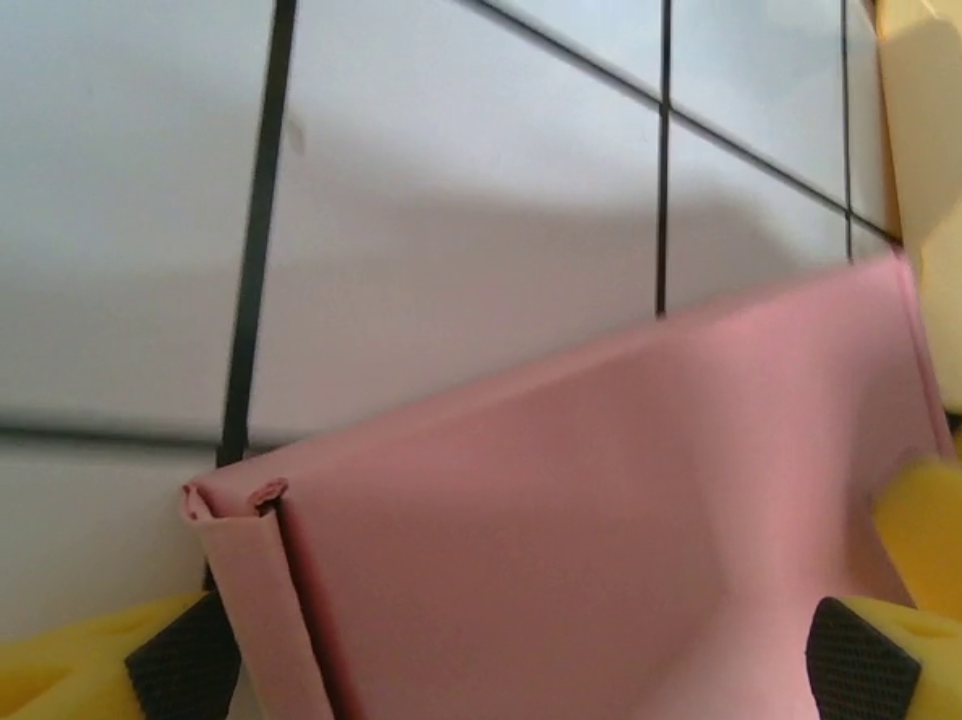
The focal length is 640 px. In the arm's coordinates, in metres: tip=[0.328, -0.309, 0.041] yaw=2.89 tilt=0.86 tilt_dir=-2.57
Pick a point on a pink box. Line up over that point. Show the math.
Pink box: at (559, 567)
Where the gripper would land: (524, 625)
Gap right in the image ~ 0.001 m
Gap up in the image ~ 0.009 m
Image right, in the arm's axes = (cos(yaw), sin(yaw)) = (cos(2.89), sin(2.89)) = (-0.969, 0.249)
Image up, in the arm's axes = (-sin(yaw), cos(yaw)) = (-0.249, -0.969)
Move = gap right * image right + gap up * image up = 0.001 * (-0.969, 0.249) + 0.009 * (-0.249, -0.969) = (-0.003, -0.008) m
New position = tip + move = (0.328, -0.309) + (-0.003, -0.008) = (0.325, -0.317) m
Length of the move = sqrt((-0.003)**2 + (-0.008)**2) = 0.009 m
Lined up before the move (within 0.02 m)? 0.009 < 0.02, so yes
